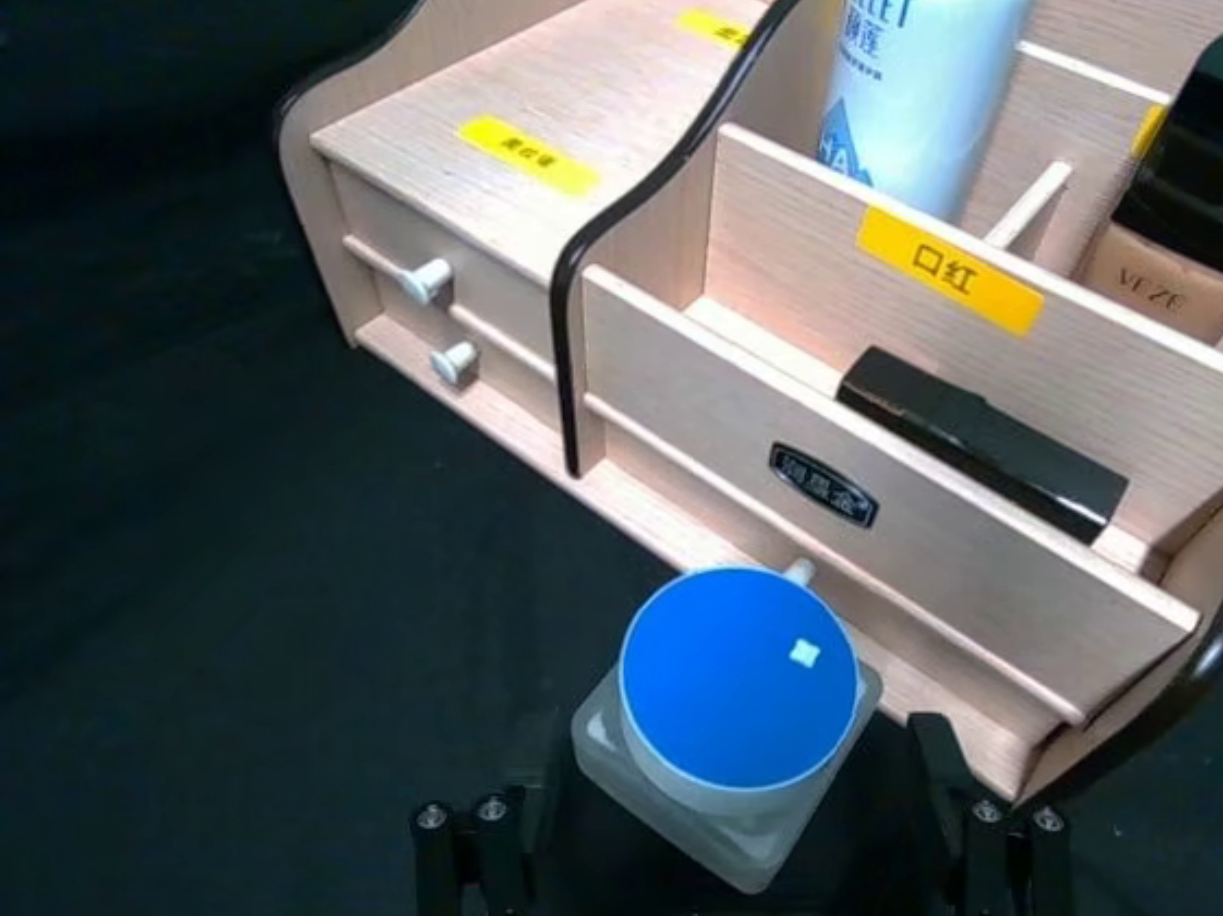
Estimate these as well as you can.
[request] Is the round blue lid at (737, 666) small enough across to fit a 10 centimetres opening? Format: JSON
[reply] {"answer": true}
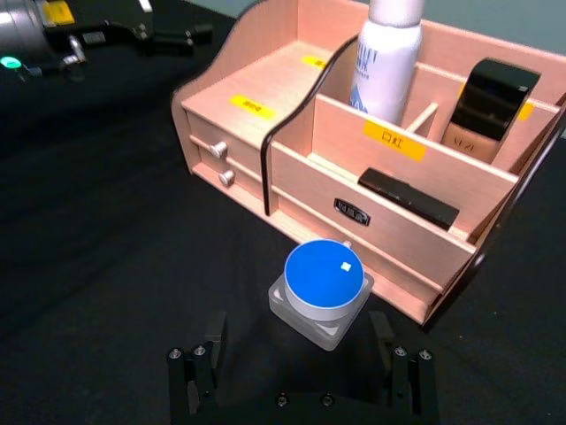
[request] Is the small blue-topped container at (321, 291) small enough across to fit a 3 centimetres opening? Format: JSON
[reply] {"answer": false}
